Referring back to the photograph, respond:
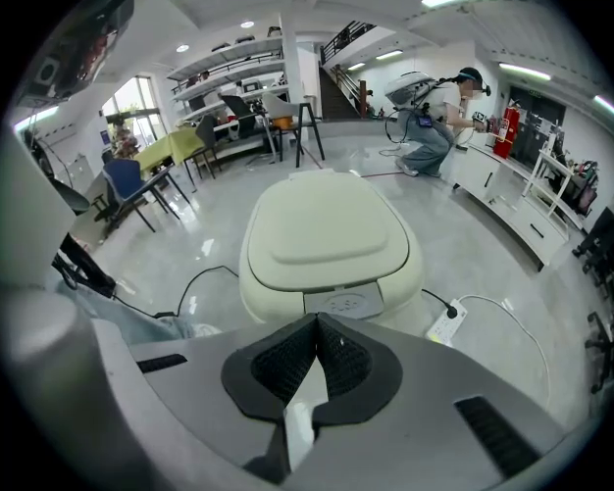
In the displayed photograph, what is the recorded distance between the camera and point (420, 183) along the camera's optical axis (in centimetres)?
100.5

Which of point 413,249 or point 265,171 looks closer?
point 413,249

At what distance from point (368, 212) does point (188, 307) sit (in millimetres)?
795

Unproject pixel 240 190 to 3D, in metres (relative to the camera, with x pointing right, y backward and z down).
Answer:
(-0.632, -1.306, -0.517)

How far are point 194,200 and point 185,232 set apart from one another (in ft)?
2.07

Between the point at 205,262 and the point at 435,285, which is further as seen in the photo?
the point at 205,262

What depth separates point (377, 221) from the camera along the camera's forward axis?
166 millimetres

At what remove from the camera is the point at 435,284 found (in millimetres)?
467

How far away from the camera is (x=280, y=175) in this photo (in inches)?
55.36

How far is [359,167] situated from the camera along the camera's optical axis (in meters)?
1.33

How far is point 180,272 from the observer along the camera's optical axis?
0.71 meters

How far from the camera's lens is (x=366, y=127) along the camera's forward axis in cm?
267.1

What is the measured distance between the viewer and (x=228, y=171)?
185.5 cm

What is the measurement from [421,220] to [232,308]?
3.449 ft

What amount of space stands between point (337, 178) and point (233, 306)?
58.6 centimetres

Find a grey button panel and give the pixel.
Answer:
[354,305]

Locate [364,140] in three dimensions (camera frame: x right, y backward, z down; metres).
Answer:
(1.023, -2.252, -1.931)

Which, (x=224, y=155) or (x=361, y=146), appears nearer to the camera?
(x=361, y=146)
